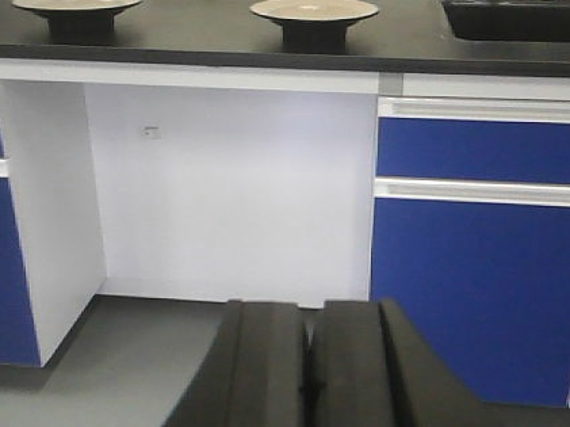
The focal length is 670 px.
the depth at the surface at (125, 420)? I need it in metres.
about 1.430 m
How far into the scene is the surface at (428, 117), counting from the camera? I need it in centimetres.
about 110.0 cm
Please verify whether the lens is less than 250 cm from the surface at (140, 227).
yep
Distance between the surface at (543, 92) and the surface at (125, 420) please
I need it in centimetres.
about 103.3 cm
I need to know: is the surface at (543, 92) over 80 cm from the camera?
yep
